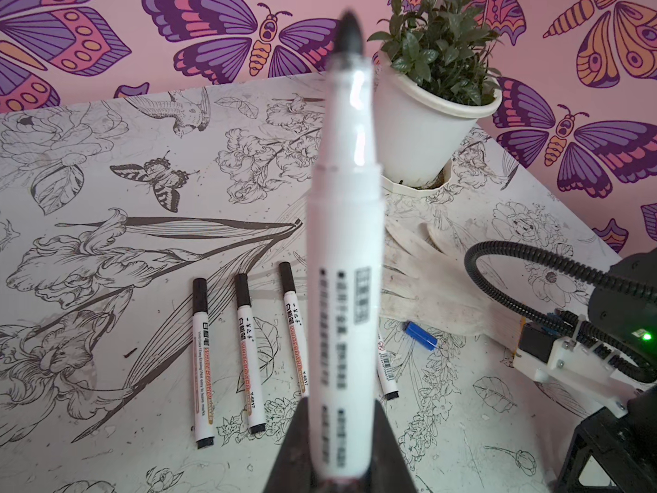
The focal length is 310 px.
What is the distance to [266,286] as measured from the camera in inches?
13.29

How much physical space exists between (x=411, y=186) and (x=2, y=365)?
467 millimetres

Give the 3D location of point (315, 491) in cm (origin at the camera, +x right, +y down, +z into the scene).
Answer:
(-0.3, 4.6, 6.4)

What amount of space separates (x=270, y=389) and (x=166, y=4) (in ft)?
1.48

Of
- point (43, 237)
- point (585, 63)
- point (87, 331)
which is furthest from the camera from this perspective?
point (585, 63)

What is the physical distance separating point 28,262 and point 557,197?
30.61 inches

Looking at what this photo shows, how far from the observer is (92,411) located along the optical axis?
25.3 cm

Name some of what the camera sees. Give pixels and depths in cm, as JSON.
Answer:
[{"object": "uncapped white pen", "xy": [347, 237], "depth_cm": 4.8}]

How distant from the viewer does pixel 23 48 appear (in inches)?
14.13

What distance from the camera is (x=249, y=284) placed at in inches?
13.17

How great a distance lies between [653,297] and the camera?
0.17m

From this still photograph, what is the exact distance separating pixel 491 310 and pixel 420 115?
24.0 cm

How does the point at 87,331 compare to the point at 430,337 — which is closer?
the point at 87,331

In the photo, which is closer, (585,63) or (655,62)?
(655,62)

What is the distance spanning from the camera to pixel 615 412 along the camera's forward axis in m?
0.26

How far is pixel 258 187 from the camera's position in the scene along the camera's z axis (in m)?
0.41

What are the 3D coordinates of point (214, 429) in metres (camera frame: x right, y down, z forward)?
(-0.093, 0.140, 0.263)

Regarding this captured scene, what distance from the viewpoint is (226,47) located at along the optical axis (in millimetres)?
476
